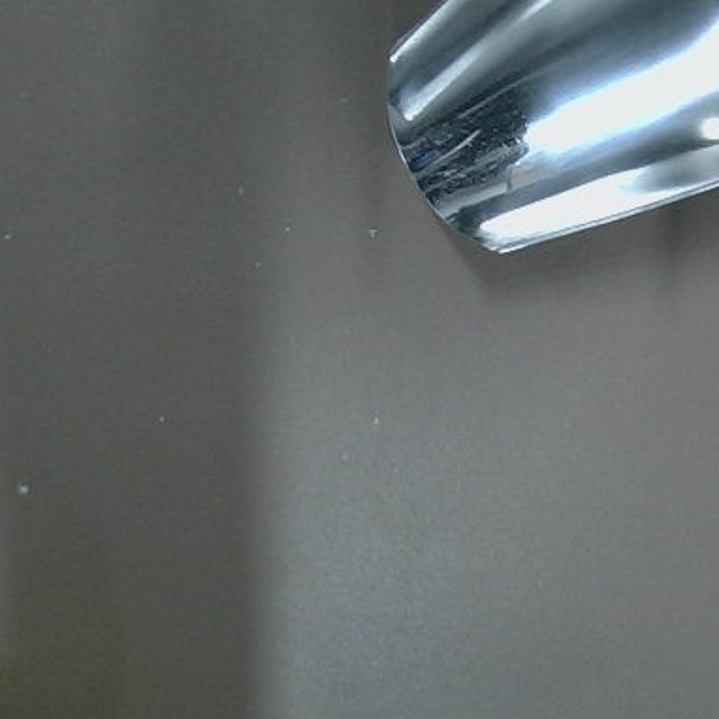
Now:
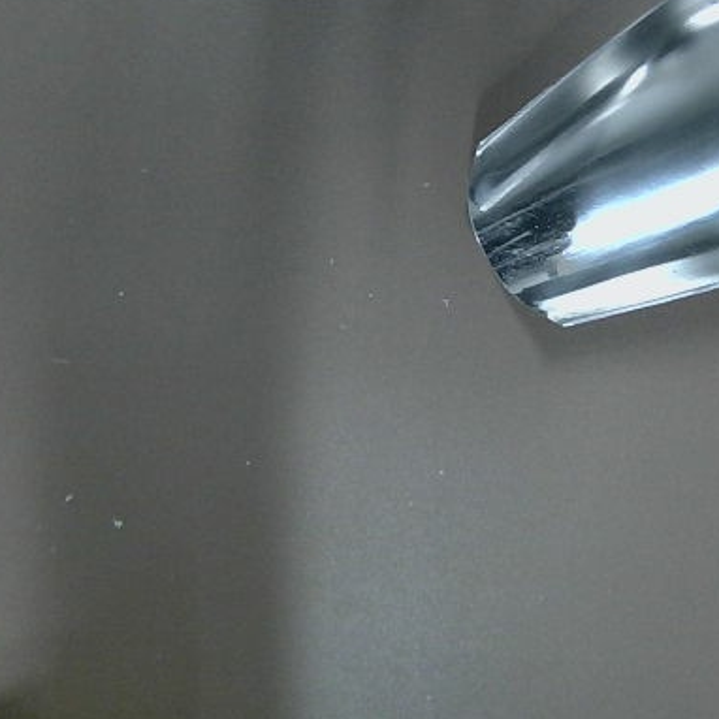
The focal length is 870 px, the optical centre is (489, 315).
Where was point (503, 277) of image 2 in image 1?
[434, 202]
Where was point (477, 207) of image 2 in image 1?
[401, 117]
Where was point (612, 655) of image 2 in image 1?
[574, 612]
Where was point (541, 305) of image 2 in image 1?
[477, 230]
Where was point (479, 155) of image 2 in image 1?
[399, 56]
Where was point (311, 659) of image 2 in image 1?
[245, 628]
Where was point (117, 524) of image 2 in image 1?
[23, 490]
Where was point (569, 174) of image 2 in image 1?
[505, 73]
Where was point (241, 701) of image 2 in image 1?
[172, 675]
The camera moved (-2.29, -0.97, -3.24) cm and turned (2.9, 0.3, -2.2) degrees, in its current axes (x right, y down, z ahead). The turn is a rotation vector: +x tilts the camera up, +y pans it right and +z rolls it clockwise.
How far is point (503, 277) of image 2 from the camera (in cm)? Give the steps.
In image 1: (434, 202)
Lens distortion: small
Without the rotation = (434, 202) rotated by (-2.9, -0.3, 2.2) degrees = (433, 244)
Shift in x = 433 - 503 = -70 px
Pixels from centre = 433 - 489 = -56 px
Depth = (focal length * move right - pixels from centre * move ahead) / shift = (870 * (-2.29) - (-56) * (-3.24)) / (-70) = (-1992.3 - 181.44) / (-70) = -2173.74 / (-70) = 31.1 cm
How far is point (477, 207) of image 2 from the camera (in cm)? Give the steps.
In image 1: (401, 117)
Lens distortion: small
Without the rotation = (401, 117) rotated by (-2.9, -0.3, 2.2) degrees = (404, 159)
Shift in x = 404 - 477 = -73 px
Pixels from centre = 404 - 489 = -85 px
Depth = (focal length * move right - pixels from centre * move ahead) / shift = (870 * (-2.29) - (-85) * (-3.24)) / (-73) = (-1992.3 - 275.4) / (-73) = -2267.7 / (-73) = 31.1 cm
